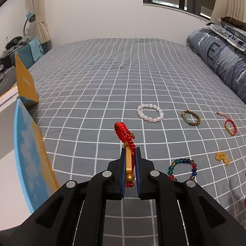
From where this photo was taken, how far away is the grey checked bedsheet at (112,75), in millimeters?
472

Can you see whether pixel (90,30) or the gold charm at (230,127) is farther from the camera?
pixel (90,30)

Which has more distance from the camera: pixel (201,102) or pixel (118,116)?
pixel (201,102)

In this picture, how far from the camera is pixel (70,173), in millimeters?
199

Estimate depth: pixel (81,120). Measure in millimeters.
288

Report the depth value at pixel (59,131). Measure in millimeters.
265

